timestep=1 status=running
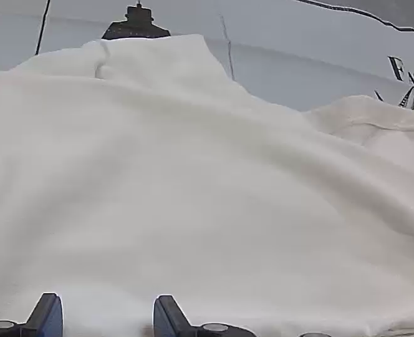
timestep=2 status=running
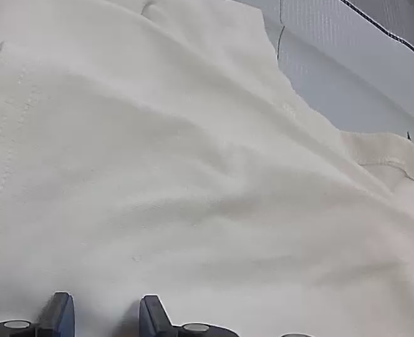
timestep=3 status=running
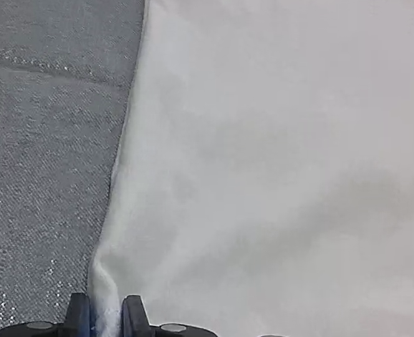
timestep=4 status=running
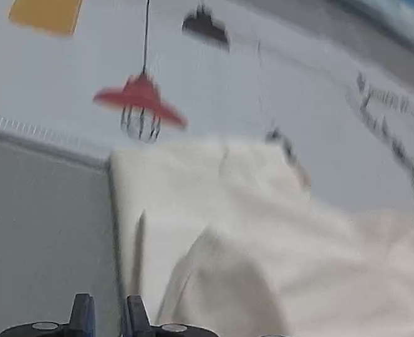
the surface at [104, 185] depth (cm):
31.1
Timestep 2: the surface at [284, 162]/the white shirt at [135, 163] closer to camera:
white shirt at [135, 163]
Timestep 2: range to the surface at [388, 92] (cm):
35.4
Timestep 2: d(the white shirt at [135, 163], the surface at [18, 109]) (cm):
4.7
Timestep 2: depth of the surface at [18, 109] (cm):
14.9
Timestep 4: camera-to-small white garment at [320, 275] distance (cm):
33.9
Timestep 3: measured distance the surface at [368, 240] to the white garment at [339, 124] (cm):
6.4
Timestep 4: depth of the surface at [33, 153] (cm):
29.8
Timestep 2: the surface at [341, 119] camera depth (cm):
30.4
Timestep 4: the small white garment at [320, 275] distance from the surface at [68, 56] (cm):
26.7
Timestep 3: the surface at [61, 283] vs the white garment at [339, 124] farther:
white garment at [339, 124]
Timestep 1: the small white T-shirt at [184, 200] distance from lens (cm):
24.3
